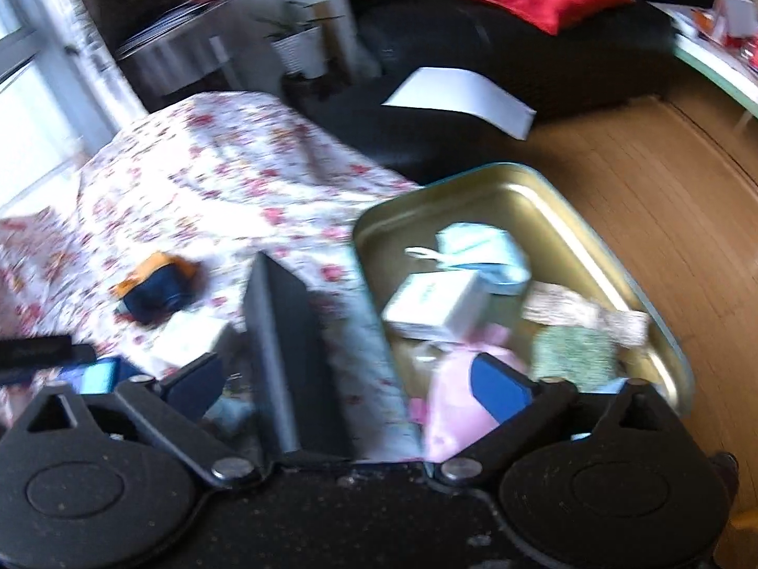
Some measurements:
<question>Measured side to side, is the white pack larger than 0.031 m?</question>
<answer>yes</answer>
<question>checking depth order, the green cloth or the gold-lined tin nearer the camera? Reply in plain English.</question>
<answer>The green cloth is closer.</answer>
